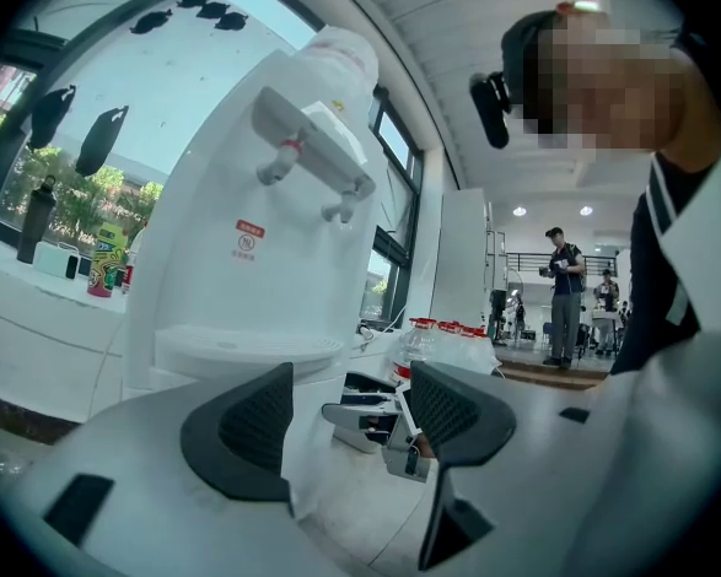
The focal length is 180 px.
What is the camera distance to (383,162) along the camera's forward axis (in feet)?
1.056

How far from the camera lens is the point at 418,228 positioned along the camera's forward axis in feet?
5.971

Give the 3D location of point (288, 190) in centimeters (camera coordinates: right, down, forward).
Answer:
(-9.7, -13.0, 21.8)

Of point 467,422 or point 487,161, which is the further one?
point 487,161

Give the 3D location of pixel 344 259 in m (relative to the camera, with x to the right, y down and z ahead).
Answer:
(-0.027, -0.049, 0.308)

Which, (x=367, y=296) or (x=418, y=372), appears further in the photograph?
(x=367, y=296)

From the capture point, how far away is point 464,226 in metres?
1.557

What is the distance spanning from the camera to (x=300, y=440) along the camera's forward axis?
235 mm

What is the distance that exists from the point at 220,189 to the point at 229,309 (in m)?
0.131

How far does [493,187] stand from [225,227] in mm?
3645

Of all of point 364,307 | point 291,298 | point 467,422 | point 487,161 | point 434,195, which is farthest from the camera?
point 487,161

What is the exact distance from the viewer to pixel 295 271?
0.795ft

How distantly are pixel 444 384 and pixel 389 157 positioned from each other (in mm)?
1838

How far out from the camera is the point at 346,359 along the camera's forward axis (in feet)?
1.001

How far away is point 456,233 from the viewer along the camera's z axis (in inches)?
62.68

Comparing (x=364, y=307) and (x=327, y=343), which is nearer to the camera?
(x=327, y=343)

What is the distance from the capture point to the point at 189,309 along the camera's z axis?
0.143 metres

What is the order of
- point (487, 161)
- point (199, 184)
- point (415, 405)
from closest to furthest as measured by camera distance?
point (415, 405) → point (199, 184) → point (487, 161)

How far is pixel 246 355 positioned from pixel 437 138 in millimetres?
2638

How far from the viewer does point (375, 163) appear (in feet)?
0.976

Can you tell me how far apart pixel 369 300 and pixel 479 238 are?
1.129m

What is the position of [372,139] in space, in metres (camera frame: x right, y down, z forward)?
(0.025, -0.278, 0.284)

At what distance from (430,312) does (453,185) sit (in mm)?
1933
